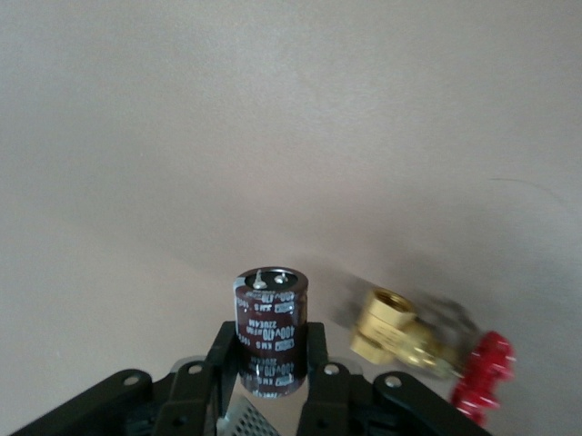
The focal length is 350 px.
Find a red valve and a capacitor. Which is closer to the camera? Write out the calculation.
Red valve: at (489, 361), depth ≈ 15.9 cm
Capacitor: at (269, 292), depth ≈ 13.7 cm
Comparison: 13.7 < 15.9
Closer: capacitor
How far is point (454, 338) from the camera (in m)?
0.20
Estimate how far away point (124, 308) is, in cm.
25.2
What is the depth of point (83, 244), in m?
0.25
